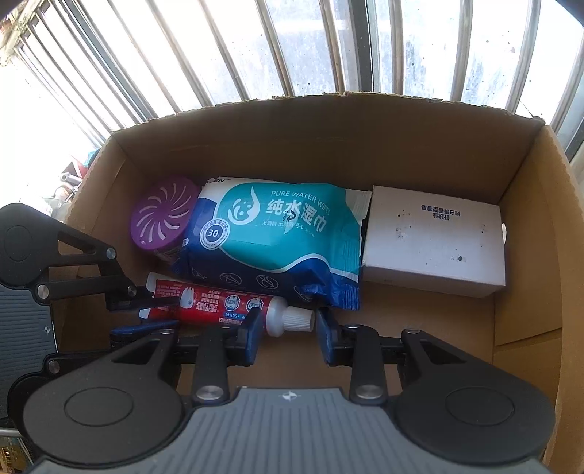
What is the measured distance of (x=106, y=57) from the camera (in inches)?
20.85

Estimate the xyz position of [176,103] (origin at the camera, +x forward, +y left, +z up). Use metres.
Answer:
(0.657, 0.338, 0.420)

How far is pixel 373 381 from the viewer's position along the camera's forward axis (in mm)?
61

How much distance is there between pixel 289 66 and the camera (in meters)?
0.510

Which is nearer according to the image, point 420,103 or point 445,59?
point 420,103

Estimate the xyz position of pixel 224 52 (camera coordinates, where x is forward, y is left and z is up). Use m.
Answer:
(0.483, 0.154, 0.440)

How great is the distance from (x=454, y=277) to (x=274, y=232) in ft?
0.394

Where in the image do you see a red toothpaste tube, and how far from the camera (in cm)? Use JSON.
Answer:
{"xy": [218, 302], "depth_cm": 19.1}

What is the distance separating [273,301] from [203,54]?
2.068 feet

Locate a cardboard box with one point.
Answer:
(328, 145)

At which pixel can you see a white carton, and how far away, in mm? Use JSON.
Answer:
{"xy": [434, 244], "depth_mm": 167}

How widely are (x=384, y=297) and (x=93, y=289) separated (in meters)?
0.202

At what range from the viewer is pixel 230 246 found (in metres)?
0.165

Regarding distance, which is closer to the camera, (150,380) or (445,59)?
(150,380)

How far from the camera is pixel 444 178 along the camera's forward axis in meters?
0.177

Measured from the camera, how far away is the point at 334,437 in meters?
0.043

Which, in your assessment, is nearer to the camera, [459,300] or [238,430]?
[238,430]

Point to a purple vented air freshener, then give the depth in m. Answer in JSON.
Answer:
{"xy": [164, 215], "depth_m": 0.192}

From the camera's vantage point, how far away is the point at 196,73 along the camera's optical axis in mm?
541

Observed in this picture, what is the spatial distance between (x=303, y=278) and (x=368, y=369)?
0.305ft

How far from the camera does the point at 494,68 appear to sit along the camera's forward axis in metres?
0.350
